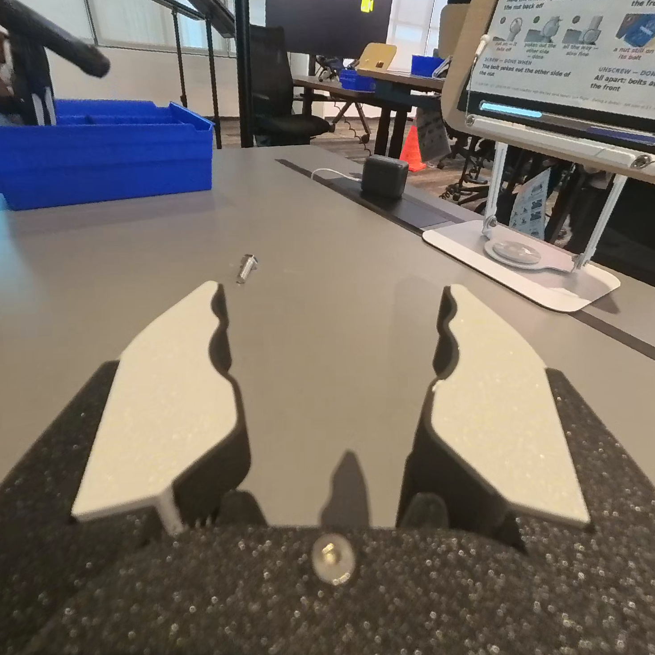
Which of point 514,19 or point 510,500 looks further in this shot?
point 514,19

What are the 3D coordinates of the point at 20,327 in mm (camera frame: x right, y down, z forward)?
(-253, -1, 304)

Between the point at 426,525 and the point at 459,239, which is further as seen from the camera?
the point at 459,239

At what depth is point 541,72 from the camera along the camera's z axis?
1.197 feet

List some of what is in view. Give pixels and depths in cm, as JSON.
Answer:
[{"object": "blue bin", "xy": [92, 154], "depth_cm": 47.2}, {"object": "grey table", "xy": [324, 233], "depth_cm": 50.3}, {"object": "silver bolt", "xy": [245, 268], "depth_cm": 39.5}, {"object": "small black box", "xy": [385, 175], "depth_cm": 62.7}, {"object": "white stand", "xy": [524, 256], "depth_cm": 47.3}, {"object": "instruction sheet", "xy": [631, 19], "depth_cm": 30.3}]

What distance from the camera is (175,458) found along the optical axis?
2.66 inches

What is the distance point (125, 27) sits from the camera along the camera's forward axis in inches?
153.09

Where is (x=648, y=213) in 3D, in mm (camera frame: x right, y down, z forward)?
(902, -323, 971)

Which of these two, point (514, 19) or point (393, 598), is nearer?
point (393, 598)

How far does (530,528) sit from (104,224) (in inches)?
21.30

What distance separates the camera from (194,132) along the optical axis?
520 mm

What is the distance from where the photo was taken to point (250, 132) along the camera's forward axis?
136.4cm

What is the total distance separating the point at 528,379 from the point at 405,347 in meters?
0.243

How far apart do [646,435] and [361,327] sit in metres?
0.234

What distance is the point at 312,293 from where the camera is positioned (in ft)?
1.251

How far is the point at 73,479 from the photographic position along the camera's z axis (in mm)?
65

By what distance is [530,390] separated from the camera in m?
0.081

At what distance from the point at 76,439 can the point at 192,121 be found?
26.12 inches
